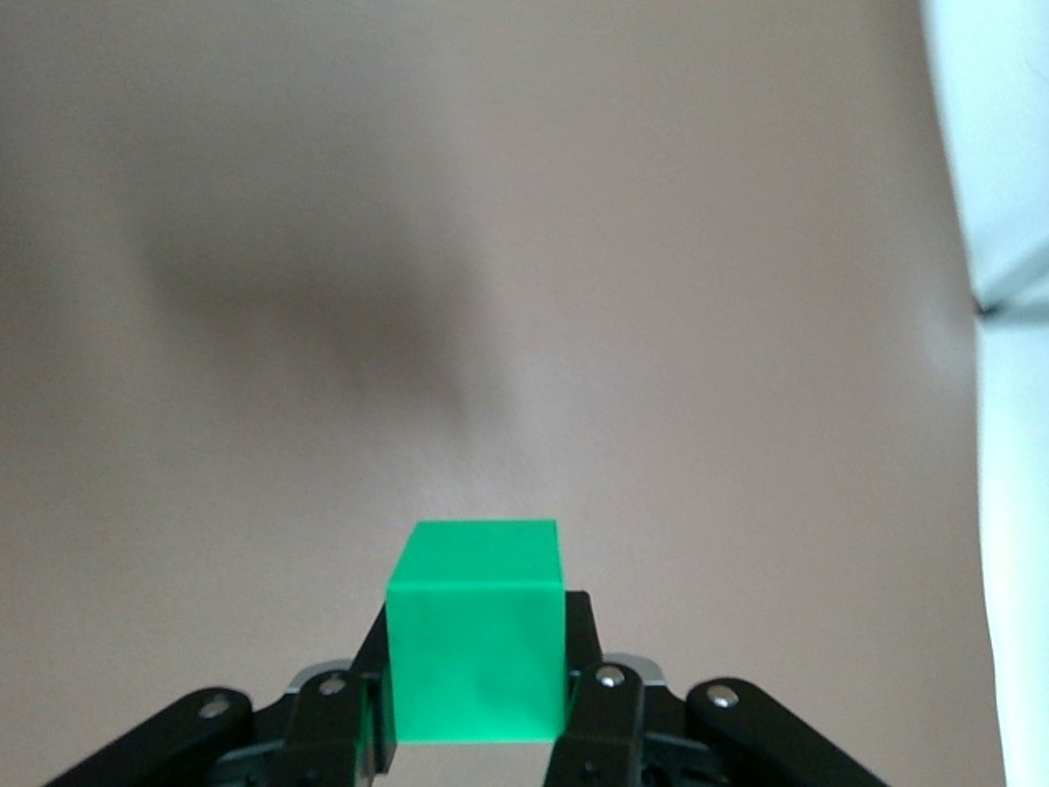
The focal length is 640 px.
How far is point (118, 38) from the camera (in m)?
0.25
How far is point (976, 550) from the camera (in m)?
0.34
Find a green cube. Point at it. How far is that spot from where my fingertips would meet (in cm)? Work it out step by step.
Where the fingertips would meet: pixel (486, 627), depth ≈ 16.4 cm
Green cube: pixel (476, 591), depth ≈ 12.5 cm
Ahead = object depth - fingertip depth = 12.5 - 16.4 = -3.9 cm
Right of the fingertips ≈ 0.0 cm
Down from the fingertips ≈ -2.1 cm
Straight-line distance = sqrt(ahead^2 + right^2 + down^2) = sqrt((-3.9)^2 + 0.0^2 + (-2.1)^2) = 4.4 cm
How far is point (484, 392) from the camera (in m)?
0.29
